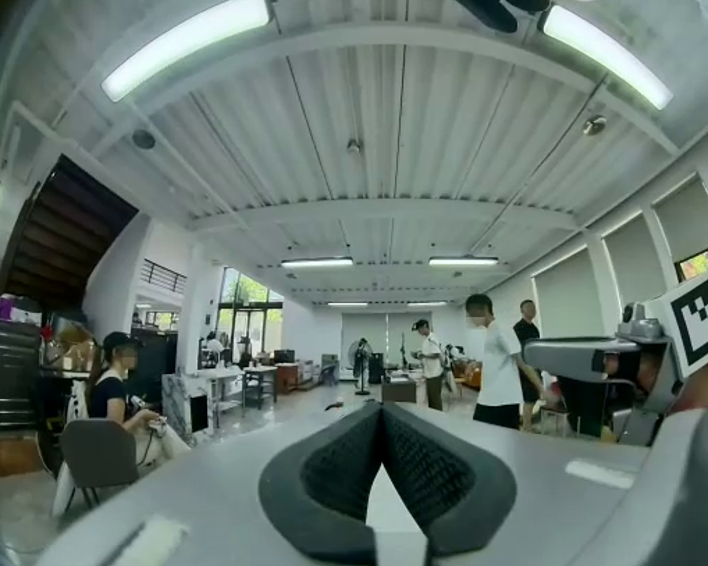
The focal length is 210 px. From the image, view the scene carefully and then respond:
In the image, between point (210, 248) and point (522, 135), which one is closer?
point (522, 135)

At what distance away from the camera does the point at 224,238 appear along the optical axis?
2982mm

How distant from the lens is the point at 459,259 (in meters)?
2.88

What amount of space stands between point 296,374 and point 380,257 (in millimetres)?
3600

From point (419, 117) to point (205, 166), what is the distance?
6.408ft

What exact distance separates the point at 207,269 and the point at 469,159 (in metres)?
3.49

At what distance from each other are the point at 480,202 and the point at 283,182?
2185 millimetres

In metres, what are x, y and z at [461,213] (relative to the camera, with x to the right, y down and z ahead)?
(1.170, -0.799, 2.109)

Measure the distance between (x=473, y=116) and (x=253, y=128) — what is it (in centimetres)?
170.1

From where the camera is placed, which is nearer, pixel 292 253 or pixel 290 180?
pixel 290 180

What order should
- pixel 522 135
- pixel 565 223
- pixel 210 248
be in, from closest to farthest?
pixel 522 135 < pixel 565 223 < pixel 210 248

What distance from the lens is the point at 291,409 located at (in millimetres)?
3361

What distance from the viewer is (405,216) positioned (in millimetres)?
2232

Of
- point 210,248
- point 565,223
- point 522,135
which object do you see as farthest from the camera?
point 210,248

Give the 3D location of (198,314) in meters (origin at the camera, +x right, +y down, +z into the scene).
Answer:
(-2.138, 0.397, 2.576)

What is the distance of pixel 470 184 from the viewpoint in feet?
6.28

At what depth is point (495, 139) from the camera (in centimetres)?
137.0

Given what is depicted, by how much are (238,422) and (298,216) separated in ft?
9.77

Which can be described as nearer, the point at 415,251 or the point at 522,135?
the point at 522,135

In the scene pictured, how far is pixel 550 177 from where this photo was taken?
154.0 centimetres

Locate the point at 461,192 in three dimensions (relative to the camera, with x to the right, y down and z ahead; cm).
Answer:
(114.6, -102.2, 204.6)

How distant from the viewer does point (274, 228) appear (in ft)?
9.28

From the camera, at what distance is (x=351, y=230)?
2.89 m
